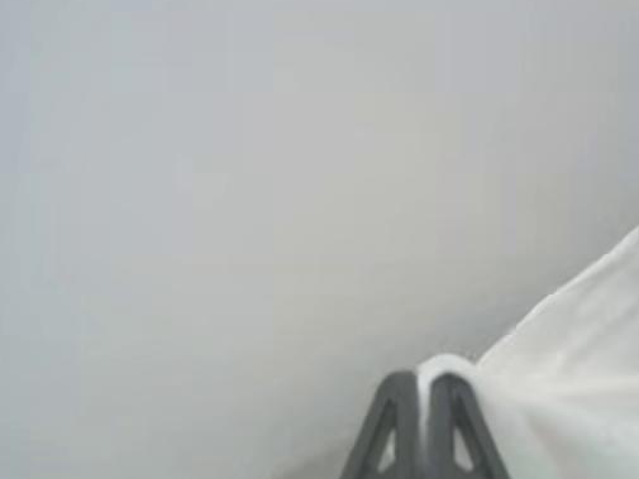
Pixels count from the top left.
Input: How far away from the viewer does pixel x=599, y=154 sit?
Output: Maybe 22.6 in.
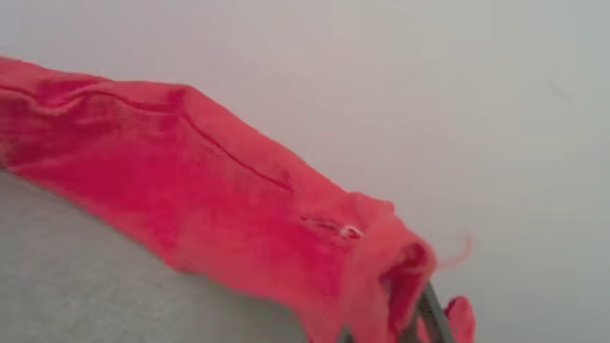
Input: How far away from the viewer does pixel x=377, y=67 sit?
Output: Maybe 11.7 in.
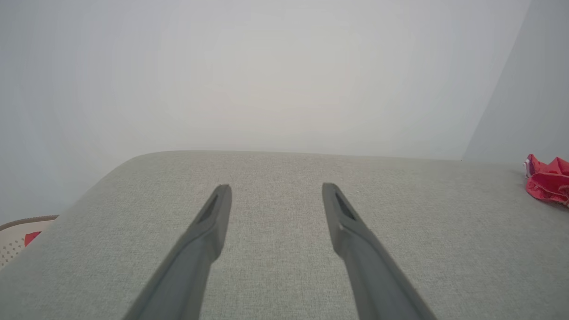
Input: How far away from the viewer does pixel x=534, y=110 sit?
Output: Maybe 28.1 in.
